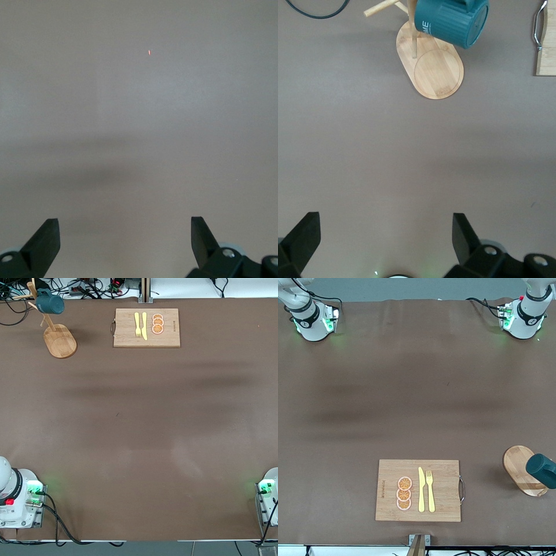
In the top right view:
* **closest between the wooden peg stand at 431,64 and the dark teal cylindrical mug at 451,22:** the dark teal cylindrical mug
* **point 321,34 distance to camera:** 23.1 inches
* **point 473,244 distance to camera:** 4.6 inches
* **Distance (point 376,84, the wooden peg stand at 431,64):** 6.2 inches
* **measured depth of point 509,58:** 23.7 inches
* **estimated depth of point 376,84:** 23.9 inches
